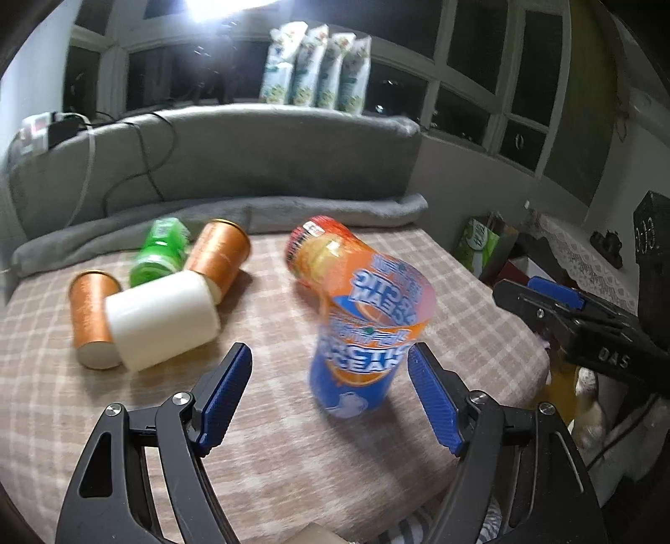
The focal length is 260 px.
* **which nearer the green bottle at [161, 251] vs the white cylinder at [163, 322]:** The white cylinder.
* **distance from camera to the orange label at [318, 255]:** 256 millimeters.
* **line length the white cylinder at [163, 322] to the green bottle at [161, 251]:** 101 millimeters.
* **farther from lens, the surface at [302, 165] or the checked blanket at [293, 440]:** The surface at [302, 165].
* **the surface at [511, 412] distance from the checked blanket at [293, 440]:** 161 millimeters.
* **point-to-point distance the surface at [178, 348]–the orange label at [318, 255]:** 160 millimeters.
* **farther of the surface at [511, 412] and the surface at [433, 218]:** The surface at [433, 218].
* **the surface at [137, 303] distance to camera:** 165 millimeters.
